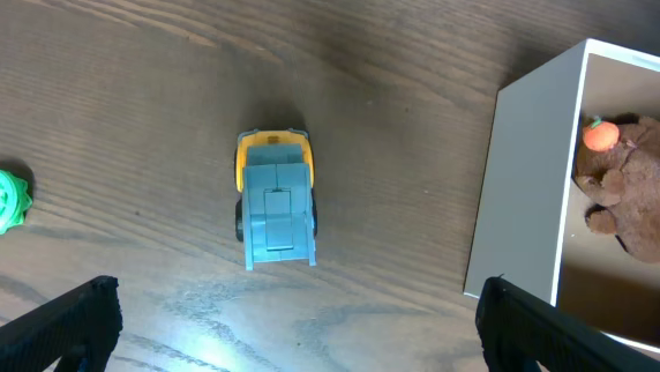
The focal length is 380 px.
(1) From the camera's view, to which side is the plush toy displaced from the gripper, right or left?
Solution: right
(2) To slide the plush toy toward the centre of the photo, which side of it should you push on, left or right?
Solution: right
